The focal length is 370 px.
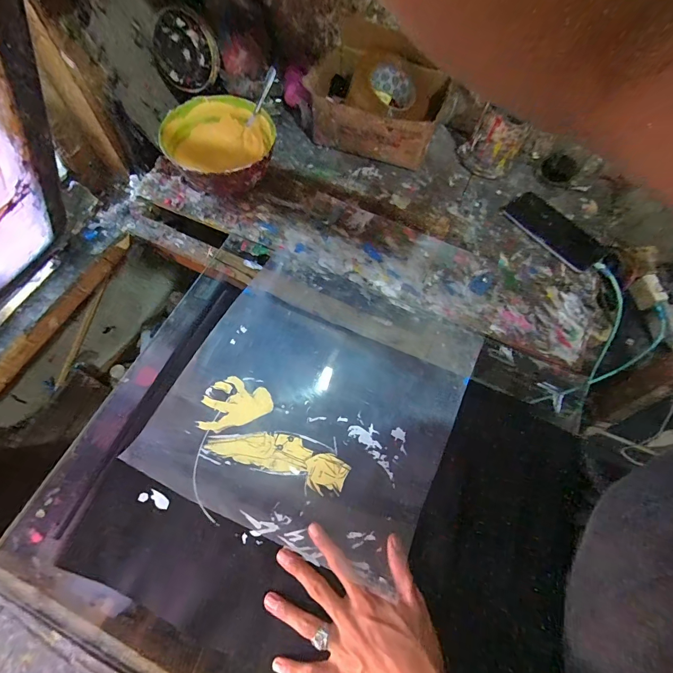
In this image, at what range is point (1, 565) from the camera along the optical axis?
38.3 cm

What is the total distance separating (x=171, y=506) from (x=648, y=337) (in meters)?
0.787

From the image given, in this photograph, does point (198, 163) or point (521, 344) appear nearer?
point (521, 344)

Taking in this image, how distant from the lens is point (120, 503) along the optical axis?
0.402 meters

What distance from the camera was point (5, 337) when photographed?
1.605 feet

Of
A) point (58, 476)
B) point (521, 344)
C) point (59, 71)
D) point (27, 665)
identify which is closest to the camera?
point (27, 665)

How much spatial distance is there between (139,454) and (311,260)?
0.338 meters

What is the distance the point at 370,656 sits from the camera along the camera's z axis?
332 millimetres

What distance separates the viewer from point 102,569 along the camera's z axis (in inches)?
14.99

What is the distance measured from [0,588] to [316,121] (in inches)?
28.94

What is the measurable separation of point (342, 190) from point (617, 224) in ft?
1.430

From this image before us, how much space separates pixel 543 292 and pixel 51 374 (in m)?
0.895

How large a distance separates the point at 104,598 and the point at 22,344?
345 millimetres

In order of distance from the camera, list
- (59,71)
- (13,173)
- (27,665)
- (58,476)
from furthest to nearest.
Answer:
(59,71)
(58,476)
(27,665)
(13,173)

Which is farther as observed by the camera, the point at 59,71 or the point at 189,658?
the point at 59,71

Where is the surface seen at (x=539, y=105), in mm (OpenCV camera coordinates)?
(274, -311, 494)

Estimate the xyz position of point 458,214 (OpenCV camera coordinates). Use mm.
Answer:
(199, -199, 596)

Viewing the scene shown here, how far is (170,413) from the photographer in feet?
1.441

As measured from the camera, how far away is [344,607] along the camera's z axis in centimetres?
36.0

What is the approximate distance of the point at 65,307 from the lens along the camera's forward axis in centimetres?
53.6

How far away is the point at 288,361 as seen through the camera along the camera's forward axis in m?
0.490

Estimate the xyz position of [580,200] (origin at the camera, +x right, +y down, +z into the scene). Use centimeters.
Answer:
(38.5, -21.5, 57.8)

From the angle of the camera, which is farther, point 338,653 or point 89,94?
point 89,94
